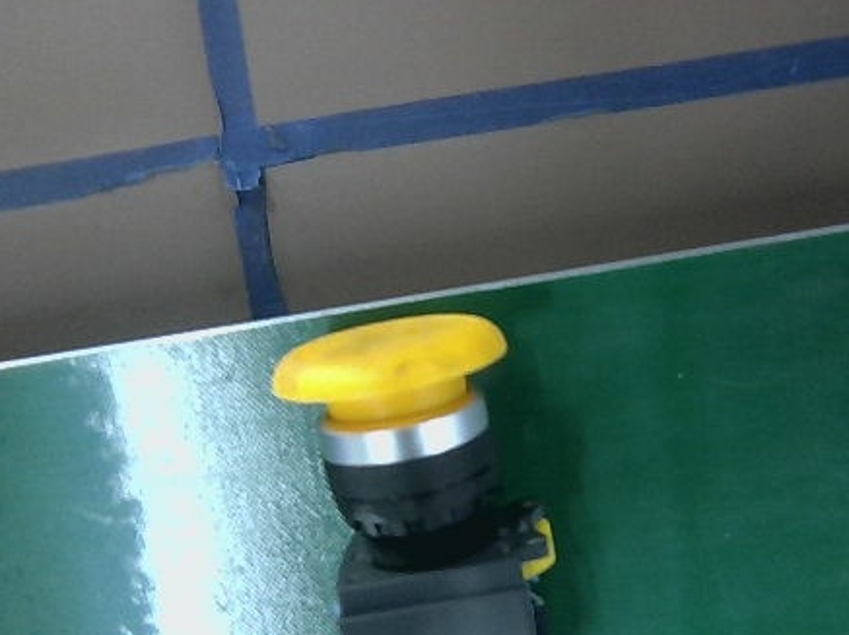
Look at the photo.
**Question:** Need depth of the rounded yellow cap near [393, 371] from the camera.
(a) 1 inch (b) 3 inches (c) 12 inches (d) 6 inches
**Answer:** (d)

